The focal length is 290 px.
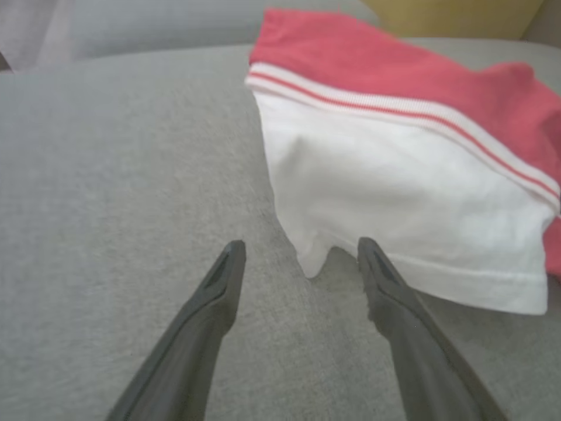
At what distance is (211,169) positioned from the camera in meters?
0.185

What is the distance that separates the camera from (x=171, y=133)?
0.675ft

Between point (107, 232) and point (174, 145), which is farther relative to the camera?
point (174, 145)

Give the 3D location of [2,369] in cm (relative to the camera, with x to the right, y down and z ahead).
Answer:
(-11.3, 6.4, 11.4)

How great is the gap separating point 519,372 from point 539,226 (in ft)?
0.243

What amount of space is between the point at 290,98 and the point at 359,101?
0.033 m

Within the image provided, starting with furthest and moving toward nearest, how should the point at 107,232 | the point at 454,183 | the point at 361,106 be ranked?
the point at 107,232, the point at 361,106, the point at 454,183

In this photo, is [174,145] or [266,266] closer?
[266,266]

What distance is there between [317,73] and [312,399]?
148mm

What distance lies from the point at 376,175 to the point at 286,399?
0.099 metres

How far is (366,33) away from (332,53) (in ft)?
0.085

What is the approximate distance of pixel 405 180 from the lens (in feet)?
0.356

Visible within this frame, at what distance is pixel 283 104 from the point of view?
130 mm

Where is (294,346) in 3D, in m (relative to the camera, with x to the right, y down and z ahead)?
(0.006, 0.061, 0.125)

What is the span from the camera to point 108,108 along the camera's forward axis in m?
0.224

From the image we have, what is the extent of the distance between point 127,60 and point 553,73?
0.515m

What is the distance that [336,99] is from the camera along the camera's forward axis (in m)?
0.135

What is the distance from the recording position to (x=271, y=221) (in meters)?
0.163

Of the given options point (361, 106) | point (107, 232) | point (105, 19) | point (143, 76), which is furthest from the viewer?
point (105, 19)

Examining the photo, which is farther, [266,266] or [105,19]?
[105,19]

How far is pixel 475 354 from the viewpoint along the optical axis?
128mm

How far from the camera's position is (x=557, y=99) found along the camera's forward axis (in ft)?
0.474

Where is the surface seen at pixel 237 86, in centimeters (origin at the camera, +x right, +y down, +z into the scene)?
(-3.7, -10.7, 25.3)
